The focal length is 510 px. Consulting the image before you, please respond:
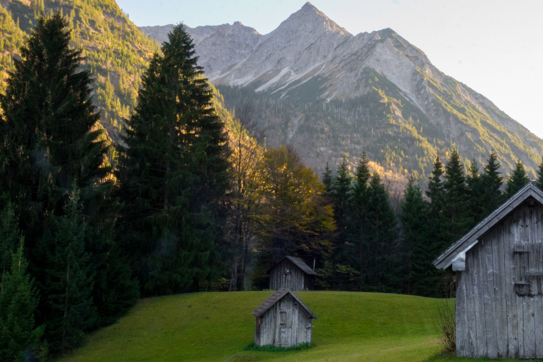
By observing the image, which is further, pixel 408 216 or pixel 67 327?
pixel 408 216

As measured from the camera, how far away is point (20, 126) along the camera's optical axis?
123 feet

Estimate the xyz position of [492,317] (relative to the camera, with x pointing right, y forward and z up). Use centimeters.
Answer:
(719, 1615, -445)

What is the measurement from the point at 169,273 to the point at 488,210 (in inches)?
1657

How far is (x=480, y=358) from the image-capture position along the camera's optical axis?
15.9 meters

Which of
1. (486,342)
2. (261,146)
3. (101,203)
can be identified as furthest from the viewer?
(261,146)

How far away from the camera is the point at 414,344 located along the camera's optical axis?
25.7 meters

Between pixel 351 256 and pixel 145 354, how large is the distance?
34.2 metres

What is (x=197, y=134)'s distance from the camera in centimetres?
4775

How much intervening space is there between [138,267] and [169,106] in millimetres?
14405

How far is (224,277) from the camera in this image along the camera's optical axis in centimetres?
5180

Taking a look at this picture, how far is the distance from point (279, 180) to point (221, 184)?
400 inches

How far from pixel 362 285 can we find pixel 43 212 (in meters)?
38.0

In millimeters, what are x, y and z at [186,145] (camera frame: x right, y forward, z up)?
(-7701, 47051, 3298)

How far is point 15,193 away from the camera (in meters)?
36.8

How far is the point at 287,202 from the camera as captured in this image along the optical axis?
56.3m

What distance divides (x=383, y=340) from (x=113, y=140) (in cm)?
3204

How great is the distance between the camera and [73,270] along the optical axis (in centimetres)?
3521

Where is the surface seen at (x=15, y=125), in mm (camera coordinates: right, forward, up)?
(-18177, 37671, 3962)

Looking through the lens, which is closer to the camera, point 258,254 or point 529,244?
point 529,244

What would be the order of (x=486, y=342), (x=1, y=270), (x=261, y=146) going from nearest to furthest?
(x=486, y=342) → (x=1, y=270) → (x=261, y=146)

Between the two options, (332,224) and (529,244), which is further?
(332,224)

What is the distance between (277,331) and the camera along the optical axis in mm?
32531
